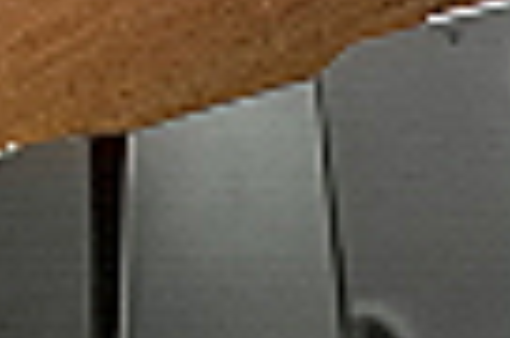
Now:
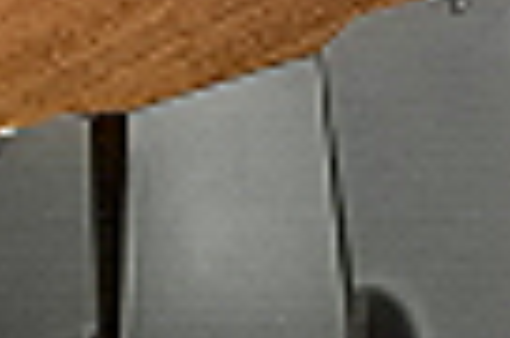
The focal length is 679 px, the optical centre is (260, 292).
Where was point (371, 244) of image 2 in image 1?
[366, 272]
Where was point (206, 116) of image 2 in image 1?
[205, 138]
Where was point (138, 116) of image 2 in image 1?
[137, 138]
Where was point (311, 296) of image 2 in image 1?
[306, 322]
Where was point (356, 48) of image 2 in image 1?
[354, 73]
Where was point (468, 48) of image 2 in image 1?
[463, 77]
